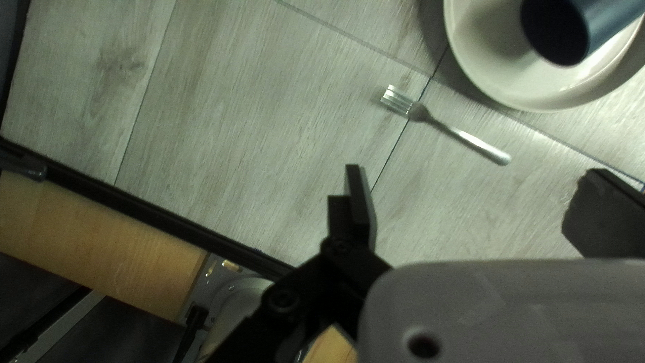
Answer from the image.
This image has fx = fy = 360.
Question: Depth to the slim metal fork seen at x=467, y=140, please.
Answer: 45.7 cm

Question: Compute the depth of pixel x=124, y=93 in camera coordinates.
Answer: 45.5 cm

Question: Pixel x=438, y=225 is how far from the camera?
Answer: 48.5 cm

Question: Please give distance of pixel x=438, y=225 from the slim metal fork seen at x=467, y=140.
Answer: 11.8 cm

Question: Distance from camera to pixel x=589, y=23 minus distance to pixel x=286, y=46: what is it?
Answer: -10.1 cm

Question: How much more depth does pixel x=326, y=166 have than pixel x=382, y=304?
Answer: 39.7 cm

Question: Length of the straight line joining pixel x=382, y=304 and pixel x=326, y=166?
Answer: 40.0 cm

